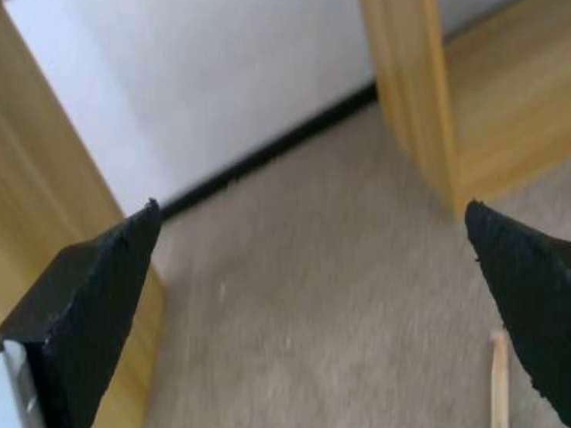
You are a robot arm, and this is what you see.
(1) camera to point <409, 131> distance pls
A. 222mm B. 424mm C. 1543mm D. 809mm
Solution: D
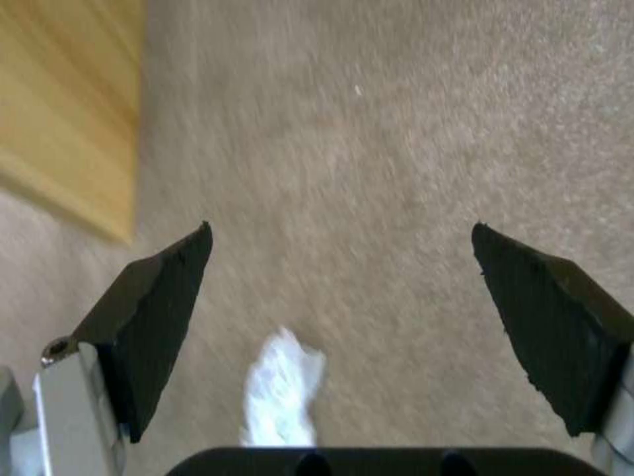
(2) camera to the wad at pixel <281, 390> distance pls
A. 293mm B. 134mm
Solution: A
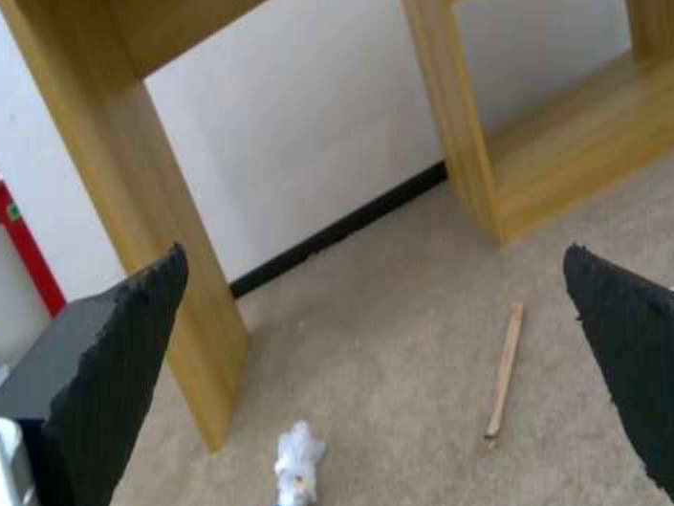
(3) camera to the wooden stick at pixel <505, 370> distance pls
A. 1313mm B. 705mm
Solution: B
